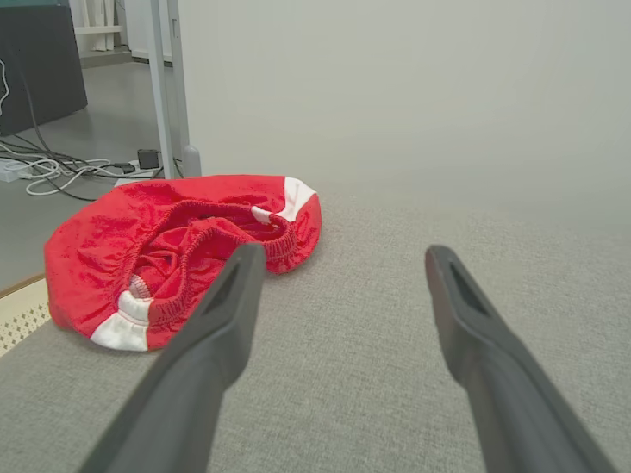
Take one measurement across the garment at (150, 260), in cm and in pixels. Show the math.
Actual size ≈ 23.2 cm
Edges: (52, 318), (290, 178)
Size in the image = sqrt((290 - 52)^2 + (318 - 178)^2) = 276 px
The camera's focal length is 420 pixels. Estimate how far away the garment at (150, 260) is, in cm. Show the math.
Distance from the camera = focal length * actual size / size in the image = 420 * 23.2 / 276 = 35.3 cm
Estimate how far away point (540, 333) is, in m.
0.294
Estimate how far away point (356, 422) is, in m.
0.231
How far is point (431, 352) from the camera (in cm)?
27.4
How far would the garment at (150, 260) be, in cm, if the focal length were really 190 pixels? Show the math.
Distance from the camera = focal length * actual size / size in the image = 190 * 23.2 / 276 = 16.0 cm
